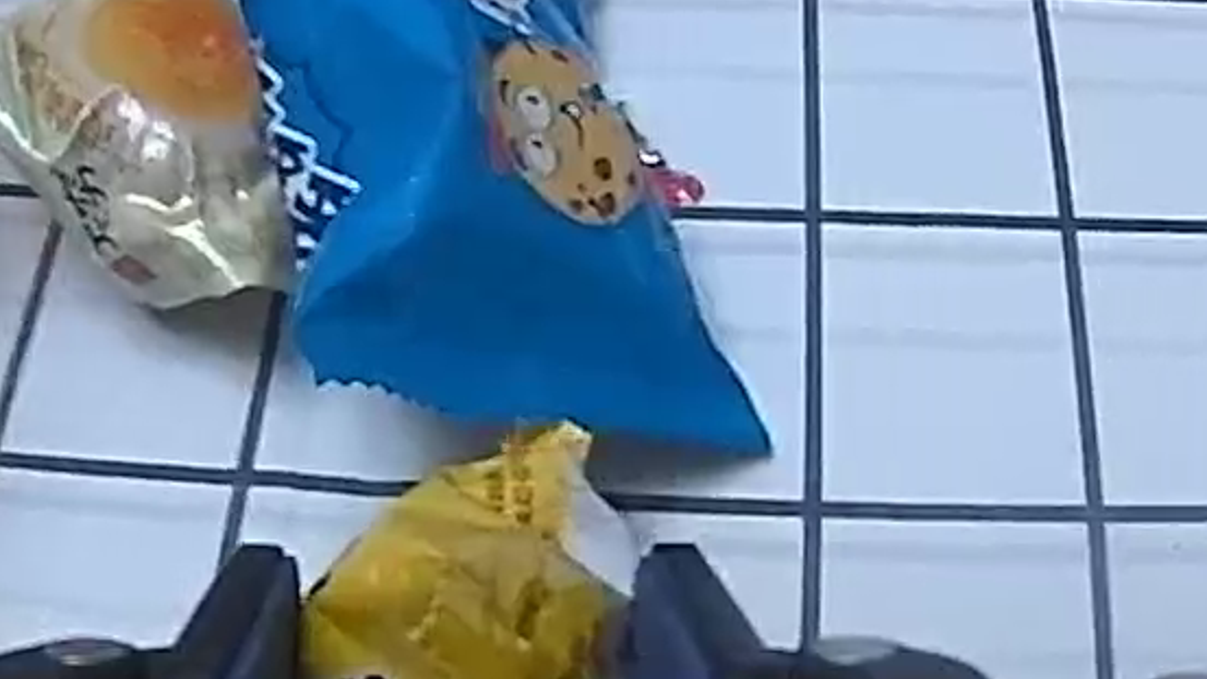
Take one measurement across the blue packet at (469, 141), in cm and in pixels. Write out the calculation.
Actual span ≈ 4.5 cm
Edge pixels: (287, 205), (607, 94)
Apparent span = √((607 - 287)² + (205 - 94)²) = 339 px
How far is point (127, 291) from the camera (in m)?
0.226
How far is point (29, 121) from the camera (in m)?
0.221
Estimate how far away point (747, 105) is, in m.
0.251
